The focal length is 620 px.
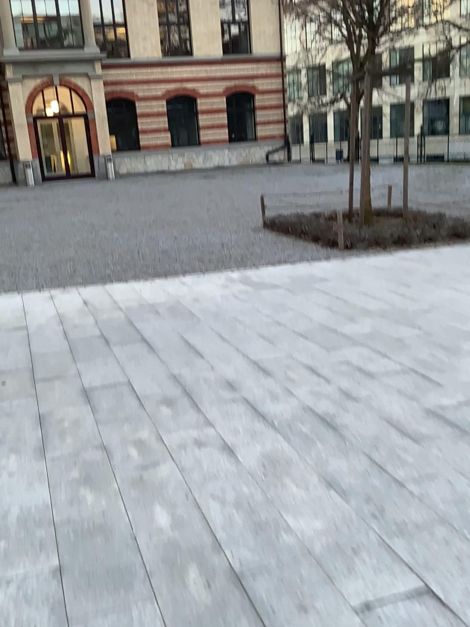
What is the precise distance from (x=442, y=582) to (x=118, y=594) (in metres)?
1.13

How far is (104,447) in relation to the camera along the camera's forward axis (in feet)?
10.7

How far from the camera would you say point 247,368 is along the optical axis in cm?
437

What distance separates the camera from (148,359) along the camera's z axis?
15.1 ft

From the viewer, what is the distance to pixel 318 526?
2552 millimetres

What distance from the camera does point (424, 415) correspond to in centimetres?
355

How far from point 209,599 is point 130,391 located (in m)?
1.99

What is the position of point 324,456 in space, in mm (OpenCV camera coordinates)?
(443, 708, 3122)

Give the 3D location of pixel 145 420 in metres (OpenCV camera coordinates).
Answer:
(-0.51, 0.62, 3.58)

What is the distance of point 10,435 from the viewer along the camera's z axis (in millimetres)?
3461

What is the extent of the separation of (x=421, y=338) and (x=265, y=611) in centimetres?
310

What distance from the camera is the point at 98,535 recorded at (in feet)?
8.32

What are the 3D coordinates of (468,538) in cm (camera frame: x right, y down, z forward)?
(91, 87, 246)

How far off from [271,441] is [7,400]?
176cm

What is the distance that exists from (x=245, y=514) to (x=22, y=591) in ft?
2.98

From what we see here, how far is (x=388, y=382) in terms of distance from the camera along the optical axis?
401 cm

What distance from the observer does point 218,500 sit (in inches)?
109
